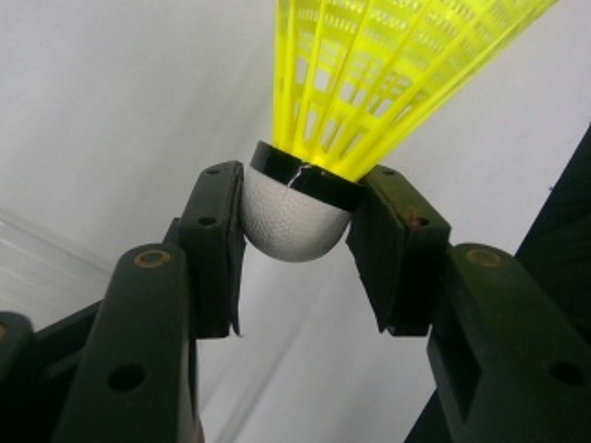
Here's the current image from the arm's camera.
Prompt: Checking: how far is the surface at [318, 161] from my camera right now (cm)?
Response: Roughly 9.3 cm.

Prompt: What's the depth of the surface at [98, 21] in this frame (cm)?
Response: Roughly 15.3 cm.

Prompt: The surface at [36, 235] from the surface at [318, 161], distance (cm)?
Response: Roughly 13.1 cm.

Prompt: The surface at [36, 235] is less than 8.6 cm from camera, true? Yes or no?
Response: No.

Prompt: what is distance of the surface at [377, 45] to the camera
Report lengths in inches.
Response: Roughly 3.1 in.

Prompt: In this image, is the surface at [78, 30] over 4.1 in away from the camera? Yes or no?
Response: Yes.

